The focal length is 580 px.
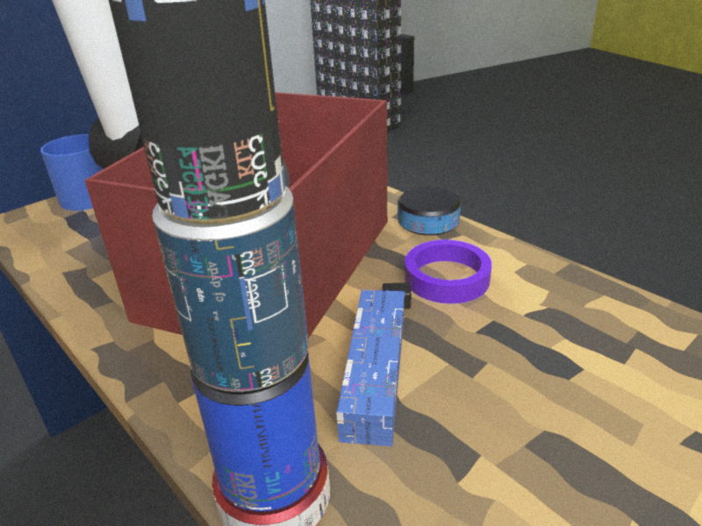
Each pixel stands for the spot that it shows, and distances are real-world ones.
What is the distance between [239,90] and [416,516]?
1.080 feet

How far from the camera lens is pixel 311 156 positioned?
0.792 m

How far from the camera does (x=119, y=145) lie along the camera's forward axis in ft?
2.432

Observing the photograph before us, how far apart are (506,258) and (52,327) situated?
0.533m

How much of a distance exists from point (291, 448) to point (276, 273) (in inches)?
5.11

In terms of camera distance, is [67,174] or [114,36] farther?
[67,174]

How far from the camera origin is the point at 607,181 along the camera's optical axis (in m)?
2.274

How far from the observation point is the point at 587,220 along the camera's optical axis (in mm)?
2018

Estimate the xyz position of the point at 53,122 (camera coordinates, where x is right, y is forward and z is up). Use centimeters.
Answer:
(-53.6, 105.1, 25.4)

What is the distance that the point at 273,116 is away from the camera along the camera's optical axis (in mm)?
277

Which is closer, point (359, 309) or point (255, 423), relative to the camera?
point (255, 423)

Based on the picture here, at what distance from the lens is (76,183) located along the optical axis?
0.854 metres

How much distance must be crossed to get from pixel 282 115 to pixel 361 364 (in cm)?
40.0

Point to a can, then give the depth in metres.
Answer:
(262,440), 0.356 metres

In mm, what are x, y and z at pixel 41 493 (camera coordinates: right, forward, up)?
(-623, 1173, -464)

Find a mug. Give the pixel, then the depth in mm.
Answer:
(70,170), 842 mm

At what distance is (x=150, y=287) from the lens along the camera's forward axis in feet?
1.952

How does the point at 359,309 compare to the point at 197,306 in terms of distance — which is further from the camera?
the point at 359,309

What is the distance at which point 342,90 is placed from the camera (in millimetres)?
2858
